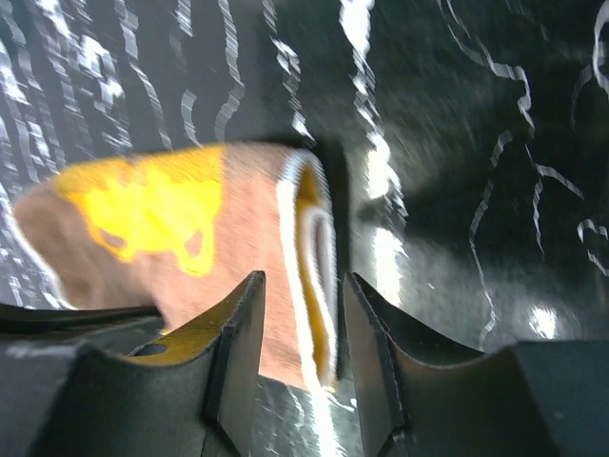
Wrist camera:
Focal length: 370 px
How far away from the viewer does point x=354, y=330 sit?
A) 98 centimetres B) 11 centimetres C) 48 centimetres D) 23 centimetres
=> B)
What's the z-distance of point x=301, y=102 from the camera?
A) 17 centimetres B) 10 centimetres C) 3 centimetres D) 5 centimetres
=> A)
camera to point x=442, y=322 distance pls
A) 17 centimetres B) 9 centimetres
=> A)
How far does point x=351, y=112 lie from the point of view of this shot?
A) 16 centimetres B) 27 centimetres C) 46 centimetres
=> A)
